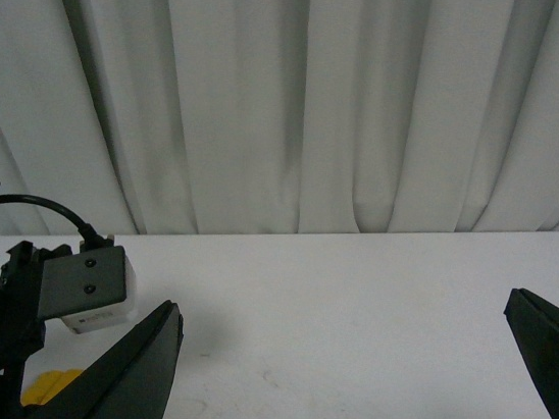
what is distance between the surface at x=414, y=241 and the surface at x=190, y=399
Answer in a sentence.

They're about 36.4 centimeters apart.

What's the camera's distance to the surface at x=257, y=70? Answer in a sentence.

It's 44.0 centimeters away.

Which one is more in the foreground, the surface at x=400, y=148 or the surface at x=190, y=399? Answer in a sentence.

The surface at x=190, y=399 is closest.

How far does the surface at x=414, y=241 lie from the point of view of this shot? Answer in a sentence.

Its depth is about 57.0 centimeters.

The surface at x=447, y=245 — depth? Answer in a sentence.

I'd say 55.9 centimeters.

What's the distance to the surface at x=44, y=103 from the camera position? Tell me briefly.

Looks like 46.7 centimeters.

